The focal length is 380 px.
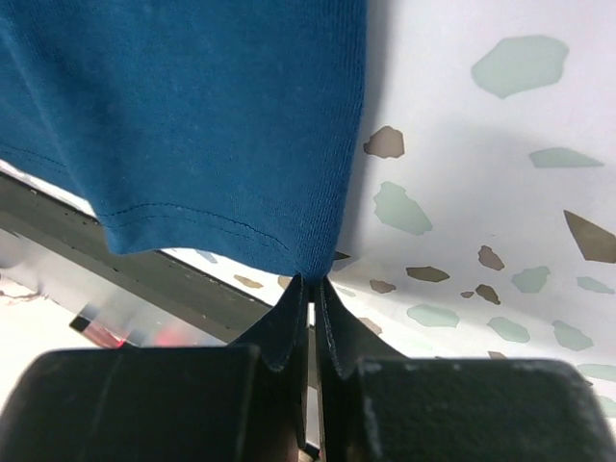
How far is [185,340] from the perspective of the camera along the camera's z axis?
1.242 feet

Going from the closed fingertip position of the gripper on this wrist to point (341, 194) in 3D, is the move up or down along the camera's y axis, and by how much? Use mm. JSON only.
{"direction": "up", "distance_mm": 29}

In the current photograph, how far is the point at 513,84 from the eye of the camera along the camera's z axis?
6.6 cm

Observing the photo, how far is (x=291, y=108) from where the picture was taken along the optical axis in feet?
0.284

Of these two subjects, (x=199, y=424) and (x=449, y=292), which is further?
(x=449, y=292)

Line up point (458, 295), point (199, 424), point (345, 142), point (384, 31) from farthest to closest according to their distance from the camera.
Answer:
point (458, 295), point (345, 142), point (384, 31), point (199, 424)

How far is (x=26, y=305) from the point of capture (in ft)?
2.388

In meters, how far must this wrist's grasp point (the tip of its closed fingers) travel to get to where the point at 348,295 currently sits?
0.019

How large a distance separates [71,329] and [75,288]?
0.354 m

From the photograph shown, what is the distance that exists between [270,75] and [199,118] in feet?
0.096

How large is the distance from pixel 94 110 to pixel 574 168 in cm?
12.1

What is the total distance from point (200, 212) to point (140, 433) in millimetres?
114

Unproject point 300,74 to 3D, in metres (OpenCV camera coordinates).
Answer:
(-0.003, -0.034, 0.079)

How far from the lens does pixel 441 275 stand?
0.390 ft

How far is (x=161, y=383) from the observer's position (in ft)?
0.104

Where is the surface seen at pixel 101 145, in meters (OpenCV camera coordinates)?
(-0.067, -0.028, 0.117)

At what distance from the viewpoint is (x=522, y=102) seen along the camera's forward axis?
2.65 inches

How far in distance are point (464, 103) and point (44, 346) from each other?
0.883 meters

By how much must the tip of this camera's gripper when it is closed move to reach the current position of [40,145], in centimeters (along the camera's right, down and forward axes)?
(-11.7, -5.7, 1.1)

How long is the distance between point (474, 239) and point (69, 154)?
0.122 metres

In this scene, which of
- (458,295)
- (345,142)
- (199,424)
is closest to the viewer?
(199,424)

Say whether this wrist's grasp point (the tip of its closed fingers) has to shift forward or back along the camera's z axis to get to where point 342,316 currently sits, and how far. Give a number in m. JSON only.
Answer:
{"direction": "back", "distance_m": 0.050}

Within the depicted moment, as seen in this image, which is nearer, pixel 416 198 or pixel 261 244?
pixel 416 198

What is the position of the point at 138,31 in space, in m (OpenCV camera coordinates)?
(-0.041, -0.048, 0.087)

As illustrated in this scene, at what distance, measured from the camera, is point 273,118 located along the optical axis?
9.2 centimetres

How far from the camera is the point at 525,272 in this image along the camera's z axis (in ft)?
0.332
